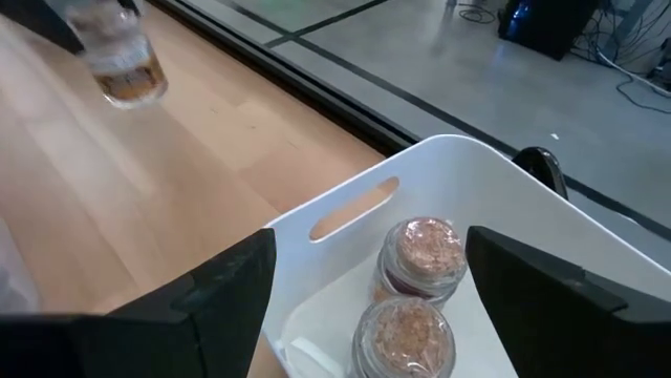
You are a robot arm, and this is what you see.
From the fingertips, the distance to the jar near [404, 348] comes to 4.8 centimeters.
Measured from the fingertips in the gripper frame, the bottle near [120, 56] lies 14.5 centimeters to the left, 6.0 centimeters up and 13.2 centimeters forward.
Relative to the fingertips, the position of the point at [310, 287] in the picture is lower.
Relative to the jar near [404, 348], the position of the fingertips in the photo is higher.
